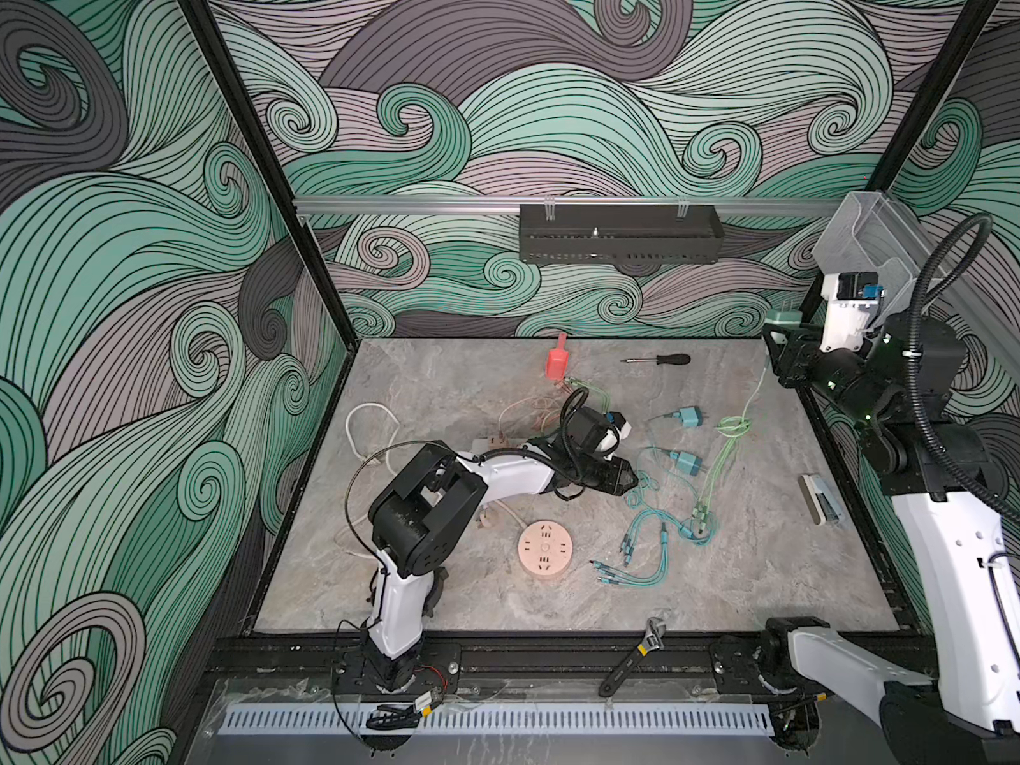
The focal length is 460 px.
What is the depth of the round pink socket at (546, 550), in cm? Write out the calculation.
True size ≈ 10.5 cm
Opposite edges: (525, 530), (566, 571)
Apparent size = √((566 - 525)² + (571 - 530)²) = 58 px
Distance = focal length × true size / apparent size = 460 × 10.5 / 58 = 83.3 cm
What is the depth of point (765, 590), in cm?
83.4
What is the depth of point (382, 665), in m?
0.631
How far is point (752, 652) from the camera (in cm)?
75.9
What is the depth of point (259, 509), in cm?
89.9
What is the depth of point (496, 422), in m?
1.071
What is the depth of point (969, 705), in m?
0.369
